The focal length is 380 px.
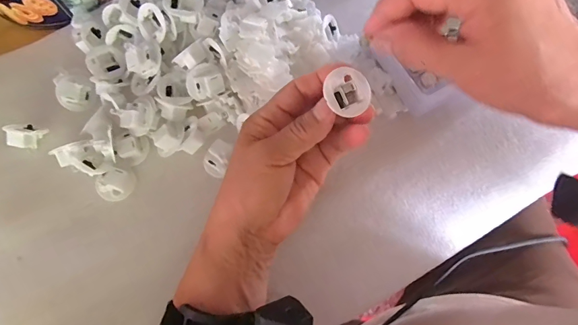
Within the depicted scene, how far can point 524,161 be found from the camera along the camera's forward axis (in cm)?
31.8

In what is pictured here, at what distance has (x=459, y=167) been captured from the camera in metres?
0.316

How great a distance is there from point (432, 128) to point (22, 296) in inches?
13.87

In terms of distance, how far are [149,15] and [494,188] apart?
32.7 centimetres

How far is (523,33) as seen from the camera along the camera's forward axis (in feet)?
0.570

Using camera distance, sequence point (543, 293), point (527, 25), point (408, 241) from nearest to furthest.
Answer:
point (527, 25) → point (408, 241) → point (543, 293)

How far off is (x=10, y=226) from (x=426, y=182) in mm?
341

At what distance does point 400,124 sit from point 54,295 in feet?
1.025

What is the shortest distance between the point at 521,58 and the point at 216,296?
8.78 inches

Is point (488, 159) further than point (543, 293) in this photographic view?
No

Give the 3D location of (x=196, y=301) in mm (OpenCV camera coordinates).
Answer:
(-61, 92, 250)

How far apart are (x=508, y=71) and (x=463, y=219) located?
0.529ft

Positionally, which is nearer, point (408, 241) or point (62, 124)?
point (408, 241)

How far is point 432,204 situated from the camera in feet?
1.020

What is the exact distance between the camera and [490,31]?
181 mm

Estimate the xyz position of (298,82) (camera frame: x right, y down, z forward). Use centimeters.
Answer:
(0.6, -5.7, 26.8)

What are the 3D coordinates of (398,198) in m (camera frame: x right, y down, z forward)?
(0.090, 0.029, 0.310)

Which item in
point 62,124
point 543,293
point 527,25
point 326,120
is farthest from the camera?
point 543,293

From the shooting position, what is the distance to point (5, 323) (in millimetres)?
277

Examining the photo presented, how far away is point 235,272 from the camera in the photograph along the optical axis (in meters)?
0.253

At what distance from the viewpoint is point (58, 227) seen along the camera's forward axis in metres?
0.313

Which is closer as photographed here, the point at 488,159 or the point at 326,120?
the point at 326,120

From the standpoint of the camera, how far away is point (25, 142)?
12.64 inches
